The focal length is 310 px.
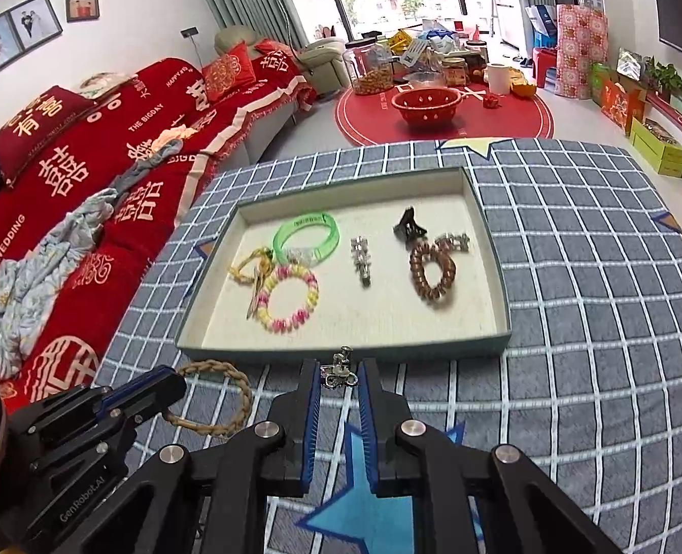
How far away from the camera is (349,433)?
20.7cm

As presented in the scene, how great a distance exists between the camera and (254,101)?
4.889ft

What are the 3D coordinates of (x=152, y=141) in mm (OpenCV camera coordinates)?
(-1041, -770, 1390)

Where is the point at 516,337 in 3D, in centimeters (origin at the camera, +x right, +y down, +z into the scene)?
(13.9, 4.6, 21.5)

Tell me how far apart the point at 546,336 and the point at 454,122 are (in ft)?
2.22

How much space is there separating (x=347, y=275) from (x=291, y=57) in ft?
7.41

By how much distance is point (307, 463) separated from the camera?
67 millimetres

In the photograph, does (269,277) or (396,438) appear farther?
(269,277)

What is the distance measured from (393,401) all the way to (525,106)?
968mm

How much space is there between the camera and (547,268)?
9.57 inches

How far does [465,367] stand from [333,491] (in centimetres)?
13.2

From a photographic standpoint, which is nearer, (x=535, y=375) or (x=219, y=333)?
(x=535, y=375)

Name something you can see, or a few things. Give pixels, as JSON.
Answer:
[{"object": "pink-and-yellow beaded bracelet", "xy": [292, 300]}, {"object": "brown coiled hair tie", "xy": [430, 275]}]

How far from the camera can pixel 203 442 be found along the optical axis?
0.749 ft

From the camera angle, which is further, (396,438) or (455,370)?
(455,370)

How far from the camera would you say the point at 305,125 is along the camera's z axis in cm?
207.5

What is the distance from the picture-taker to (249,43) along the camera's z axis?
6.690 feet

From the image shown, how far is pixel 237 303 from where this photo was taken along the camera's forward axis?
32.0 cm
